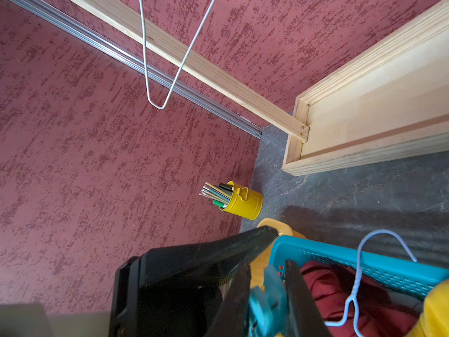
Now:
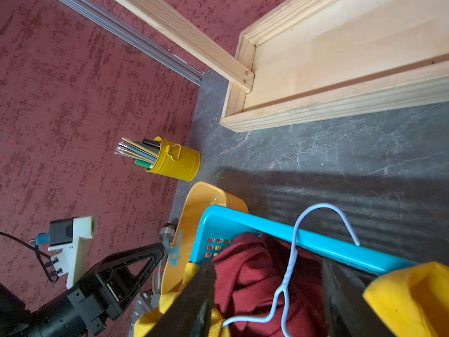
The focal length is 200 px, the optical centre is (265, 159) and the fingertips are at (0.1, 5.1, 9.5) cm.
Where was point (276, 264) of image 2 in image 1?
[343, 286]
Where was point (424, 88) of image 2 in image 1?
out of view
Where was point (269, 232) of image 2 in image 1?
[335, 256]
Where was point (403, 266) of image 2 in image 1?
out of view
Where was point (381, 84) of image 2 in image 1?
[425, 132]
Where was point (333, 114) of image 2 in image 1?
[384, 158]
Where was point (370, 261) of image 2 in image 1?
[426, 274]
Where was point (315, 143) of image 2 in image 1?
[369, 183]
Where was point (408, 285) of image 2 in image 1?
out of view
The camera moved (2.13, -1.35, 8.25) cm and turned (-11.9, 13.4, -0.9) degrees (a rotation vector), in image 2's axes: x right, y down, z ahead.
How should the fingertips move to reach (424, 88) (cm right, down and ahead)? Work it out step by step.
In image 1: out of view, so can't triangulate
Estimated depth ≈ 22.2 cm
Right of the camera ≈ 17.7 cm
Down from the camera ≈ -7.3 cm
From the fingertips = (right, down, depth) − fingertips = (17.7, -7.3, 22.2) − (0.1, 5.1, 9.5) = (17.6, -12.4, 12.7) cm
Is that point where the fingertips would close? no
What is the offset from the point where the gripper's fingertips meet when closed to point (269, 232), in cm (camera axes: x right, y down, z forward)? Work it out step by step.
In image 1: (335, 256)
Lens distortion: small, but non-square pixels can throw off triangulation
Estimated depth ≈ 22.1 cm
Right of the camera ≈ 0.4 cm
Down from the camera ≈ 7.5 cm
From the fingertips = (right, down, depth) − fingertips = (0.4, 7.5, 22.1) − (0.1, 5.1, 9.5) = (0.3, 2.4, 12.6) cm
Is that point where the fingertips would close? no
